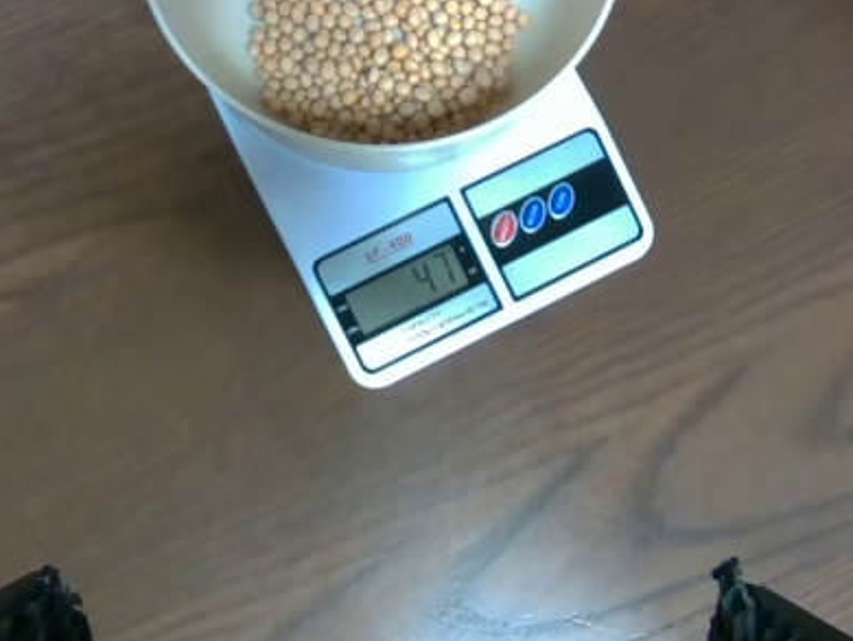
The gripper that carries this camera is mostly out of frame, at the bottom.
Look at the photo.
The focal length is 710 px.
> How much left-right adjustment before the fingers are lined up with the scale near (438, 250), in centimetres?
1.5 centimetres right
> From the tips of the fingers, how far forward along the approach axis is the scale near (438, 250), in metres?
0.235 metres
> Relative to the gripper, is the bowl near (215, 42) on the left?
Yes
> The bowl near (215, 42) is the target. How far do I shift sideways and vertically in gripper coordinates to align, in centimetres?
7.4 centimetres left, 6.7 centimetres up
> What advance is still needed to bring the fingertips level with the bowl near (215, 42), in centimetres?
23.4 centimetres
